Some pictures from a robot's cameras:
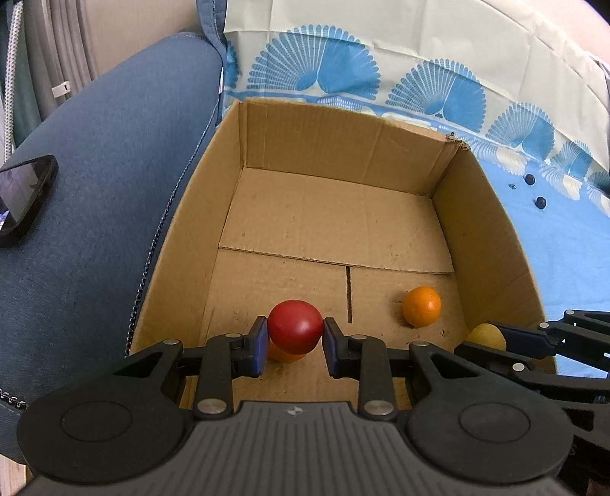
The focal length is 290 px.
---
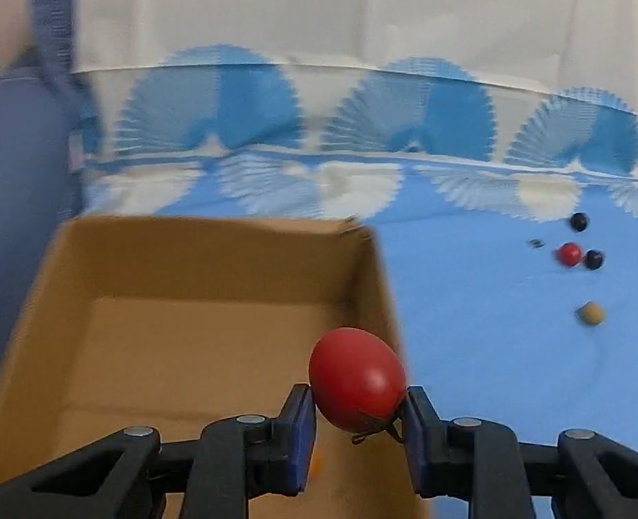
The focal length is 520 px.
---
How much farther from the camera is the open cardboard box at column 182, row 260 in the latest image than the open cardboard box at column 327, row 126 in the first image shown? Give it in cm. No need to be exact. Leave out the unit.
17
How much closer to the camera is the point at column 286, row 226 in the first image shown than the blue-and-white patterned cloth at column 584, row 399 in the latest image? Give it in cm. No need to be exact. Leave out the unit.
16
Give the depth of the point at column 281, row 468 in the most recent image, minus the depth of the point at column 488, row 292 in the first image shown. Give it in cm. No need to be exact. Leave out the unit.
-13
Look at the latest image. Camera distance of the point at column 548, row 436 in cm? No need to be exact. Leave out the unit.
44
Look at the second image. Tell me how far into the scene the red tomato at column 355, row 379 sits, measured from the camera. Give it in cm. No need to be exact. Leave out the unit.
14
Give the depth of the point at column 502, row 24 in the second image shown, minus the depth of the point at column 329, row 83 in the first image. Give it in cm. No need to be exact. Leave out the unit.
16
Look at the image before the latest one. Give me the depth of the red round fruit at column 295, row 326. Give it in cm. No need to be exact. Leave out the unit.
14
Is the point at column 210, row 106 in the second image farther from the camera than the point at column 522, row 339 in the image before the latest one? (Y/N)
Y
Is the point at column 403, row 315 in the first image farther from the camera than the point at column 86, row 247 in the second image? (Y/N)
N
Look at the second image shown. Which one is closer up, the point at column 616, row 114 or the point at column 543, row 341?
point at column 543, row 341
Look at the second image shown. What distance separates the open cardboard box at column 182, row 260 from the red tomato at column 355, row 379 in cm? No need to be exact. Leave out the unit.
37
